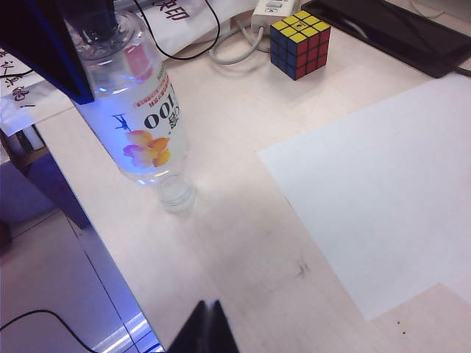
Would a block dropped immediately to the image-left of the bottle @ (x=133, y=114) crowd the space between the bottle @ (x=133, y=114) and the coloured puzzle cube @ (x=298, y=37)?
No

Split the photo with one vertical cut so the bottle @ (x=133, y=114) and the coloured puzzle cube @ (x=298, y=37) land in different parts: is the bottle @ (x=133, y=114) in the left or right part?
Left

